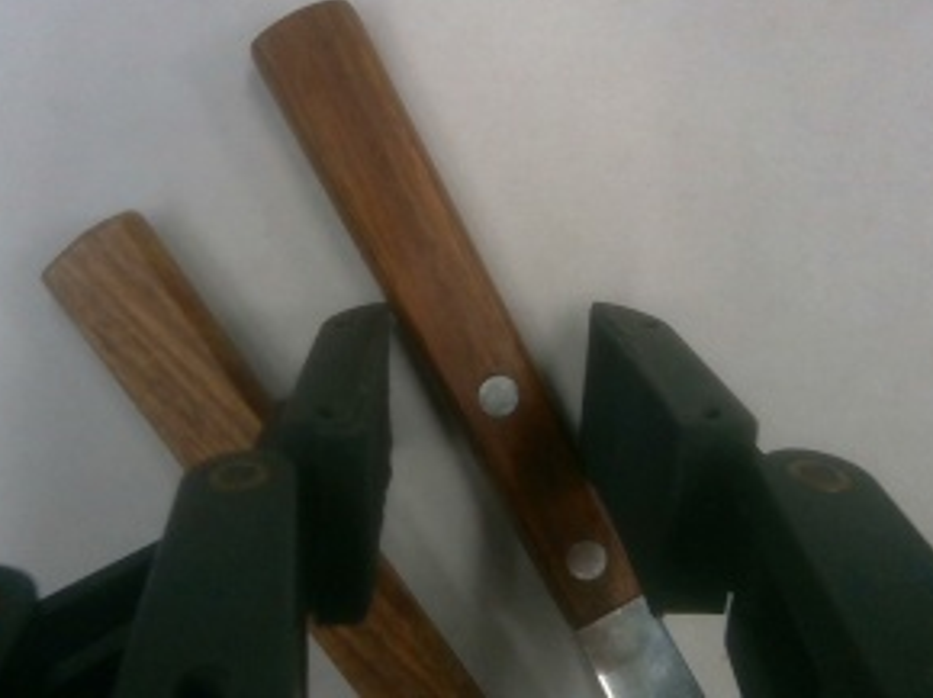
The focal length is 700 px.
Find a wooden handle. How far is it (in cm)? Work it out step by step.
Pixel: (316, 59)
Edges: (294, 12), (598, 615)
Apparent size = √((598 - 294)² + (615 - 12)²) = 675 px
Real size ≈ 9.3 cm
Depth = focal length · real size / apparent size = 700 · 9.3 / 675 = 9.6 cm
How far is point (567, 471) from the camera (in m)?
0.092
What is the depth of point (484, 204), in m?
0.110
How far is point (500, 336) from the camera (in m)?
0.094
